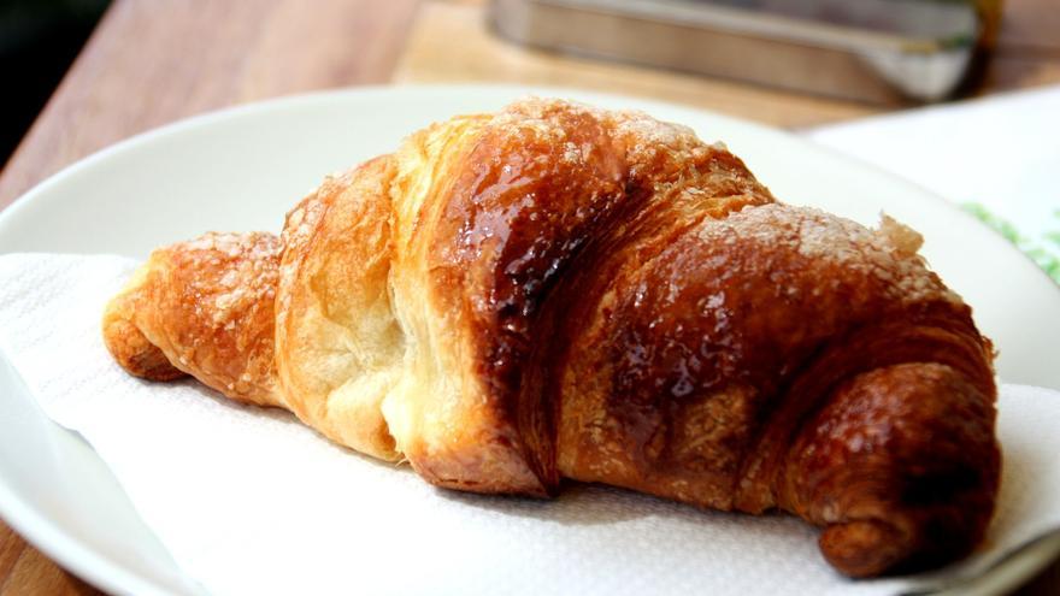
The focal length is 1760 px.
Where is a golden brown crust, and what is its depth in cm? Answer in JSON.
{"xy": [599, 329], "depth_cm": 27.9}
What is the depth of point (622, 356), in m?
0.278
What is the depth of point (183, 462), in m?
0.293
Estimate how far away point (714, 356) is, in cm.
27.2
